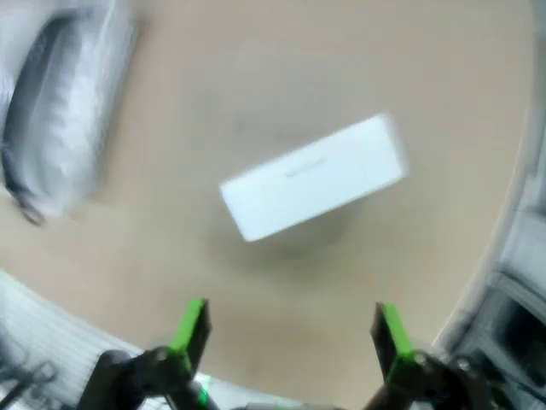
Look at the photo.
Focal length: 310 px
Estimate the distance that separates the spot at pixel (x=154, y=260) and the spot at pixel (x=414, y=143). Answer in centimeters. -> 29.1 centimeters
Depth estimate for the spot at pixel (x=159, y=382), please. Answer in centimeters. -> 9.0 centimeters
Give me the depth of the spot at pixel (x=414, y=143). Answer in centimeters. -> 25.7 centimeters
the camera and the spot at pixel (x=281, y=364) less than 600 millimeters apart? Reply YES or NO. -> YES
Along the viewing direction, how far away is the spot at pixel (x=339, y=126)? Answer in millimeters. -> 263 millimeters
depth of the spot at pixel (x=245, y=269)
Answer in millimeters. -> 312 millimeters
